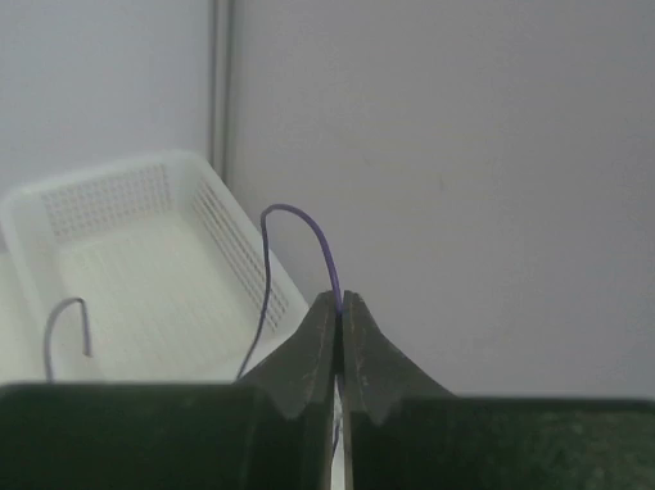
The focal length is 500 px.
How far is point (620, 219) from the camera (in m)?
0.313
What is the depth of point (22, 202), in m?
0.639
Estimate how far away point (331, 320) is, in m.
0.115
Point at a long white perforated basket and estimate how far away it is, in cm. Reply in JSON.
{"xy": [147, 237], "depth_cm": 78.2}
